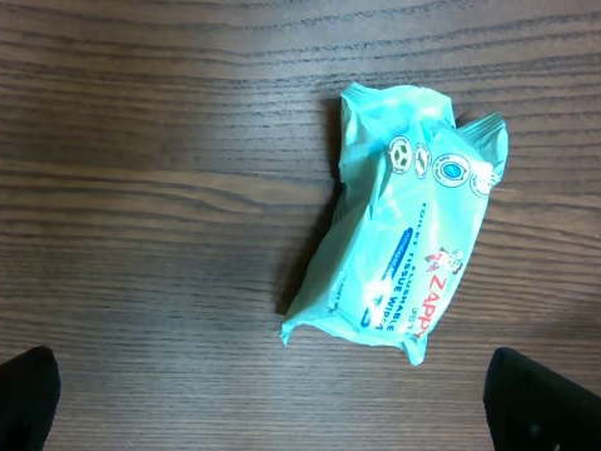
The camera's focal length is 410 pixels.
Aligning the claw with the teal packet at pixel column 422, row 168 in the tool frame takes 62 mm to the right and 23 mm up.
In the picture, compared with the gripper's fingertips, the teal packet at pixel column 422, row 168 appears higher.
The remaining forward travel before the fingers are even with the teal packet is 81 mm.
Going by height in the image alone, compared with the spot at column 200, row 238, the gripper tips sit lower.
